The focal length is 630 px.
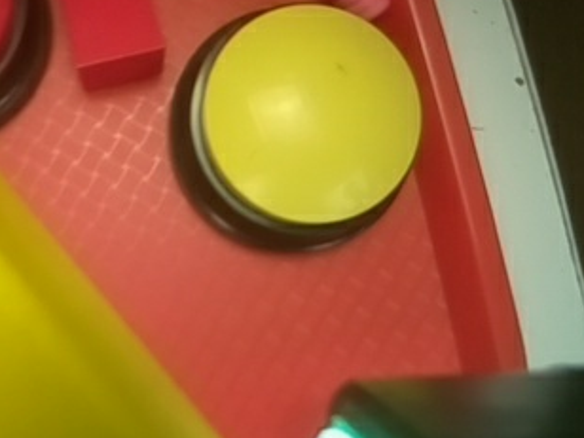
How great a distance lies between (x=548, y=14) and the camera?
25.4 centimetres

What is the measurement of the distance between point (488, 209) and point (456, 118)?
0.03m

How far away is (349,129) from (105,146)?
82 millimetres

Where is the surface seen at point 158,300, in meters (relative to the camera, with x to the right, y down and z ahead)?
(-0.045, 0.028, 0.213)

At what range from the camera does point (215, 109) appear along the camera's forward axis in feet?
0.62

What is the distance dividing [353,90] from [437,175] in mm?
53

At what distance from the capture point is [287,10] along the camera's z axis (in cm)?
19.3

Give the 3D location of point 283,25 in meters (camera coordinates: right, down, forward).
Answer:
(-0.002, -0.057, 0.192)

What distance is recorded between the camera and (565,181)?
256 mm

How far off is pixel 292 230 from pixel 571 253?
0.12 m

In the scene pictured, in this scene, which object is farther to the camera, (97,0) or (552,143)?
(552,143)

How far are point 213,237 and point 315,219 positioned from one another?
0.135 feet

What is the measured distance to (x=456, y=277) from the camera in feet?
0.77

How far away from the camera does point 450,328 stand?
0.24 m

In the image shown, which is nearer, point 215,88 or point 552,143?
point 215,88

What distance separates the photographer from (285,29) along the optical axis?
0.629 feet

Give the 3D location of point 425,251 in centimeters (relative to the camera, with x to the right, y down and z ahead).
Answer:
(4.7, 1.2, 23.6)

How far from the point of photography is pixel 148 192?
21.4cm

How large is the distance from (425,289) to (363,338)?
29 mm

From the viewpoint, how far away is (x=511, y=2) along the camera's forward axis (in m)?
0.25
